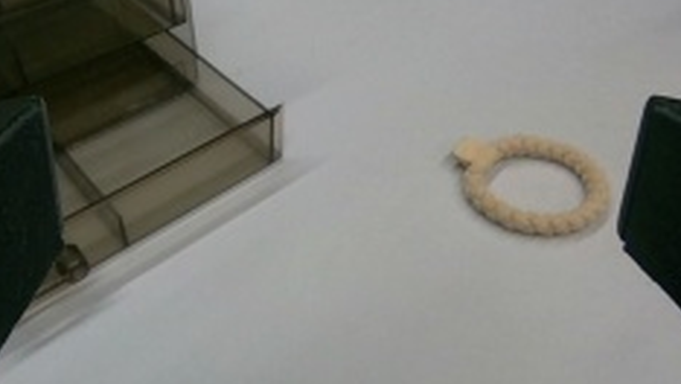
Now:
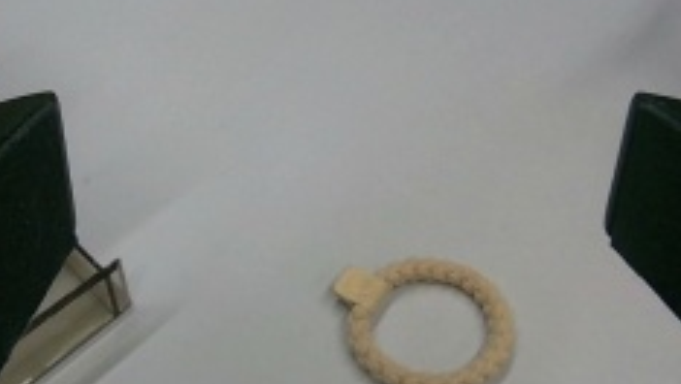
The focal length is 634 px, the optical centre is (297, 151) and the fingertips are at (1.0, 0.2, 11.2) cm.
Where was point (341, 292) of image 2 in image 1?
[460, 155]
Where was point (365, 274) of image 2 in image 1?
[480, 143]
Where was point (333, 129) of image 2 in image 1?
[448, 47]
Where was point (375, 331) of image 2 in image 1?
[489, 185]
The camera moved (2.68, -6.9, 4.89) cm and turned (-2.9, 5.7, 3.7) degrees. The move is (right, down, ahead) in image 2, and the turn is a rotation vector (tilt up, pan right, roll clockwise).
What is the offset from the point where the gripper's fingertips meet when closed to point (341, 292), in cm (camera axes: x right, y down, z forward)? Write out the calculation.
Match in image 1: (460, 155)
Lens distortion: small
Corrected for the turn = (460, 155) rotated by (2.9, -5.7, -3.7) degrees = (393, 115)
Disparity in y = 115 - 292 = -177 px
Pixels from centre = 115 - 151 = -36 px
Depth = (focal length * move down - pixels from centre * move ahead) / disparity = (634 * (-6.9) - (-36) * 4.89) / (-177) = (-4374.6 - (-176.04)) / (-177) = -4198.56 / (-177) = 23.7 cm
Right of the camera = (x - centre x) * depth / focal length = (341 - 297) * 23.7 / 634 = 1.6 cm
Down from the camera = (y - centre y) * depth / focal length = (292 - 151) * 23.7 / 634 = 5.3 cm
From the fingertips = (right, down, depth) - fingertips = (1.6, 5.3, 23.7) - (1.0, 0.2, 11.2) = (0.6, 5.1, 12.5) cm
Is that point where the fingertips would close? no
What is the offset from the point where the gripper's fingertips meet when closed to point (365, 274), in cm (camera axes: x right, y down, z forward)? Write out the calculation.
Match in image 1: (480, 143)
Lens distortion: small
Corrected for the turn = (480, 143) rotated by (2.9, -5.7, -3.7) degrees = (412, 102)
Disparity in y = 102 - 274 = -172 px
Pixels from centre = 102 - 151 = -49 px
Depth = (focal length * move down - pixels from centre * move ahead) / disparity = (634 * (-6.9) - (-49) * 4.89) / (-172) = (-4374.6 - (-239.61)) / (-172) = -4134.99 / (-172) = 24.0 cm
Right of the camera = (x - centre x) * depth / focal length = (365 - 297) * 24.0 / 634 = 2.6 cm
Down from the camera = (y - centre y) * depth / focal length = (274 - 151) * 24.0 / 634 = 4.7 cm
From the fingertips = (right, down, depth) - fingertips = (2.6, 4.7, 24.0) - (1.0, 0.2, 11.2) = (1.6, 4.5, 12.8) cm
Is that point where the fingertips would close? no
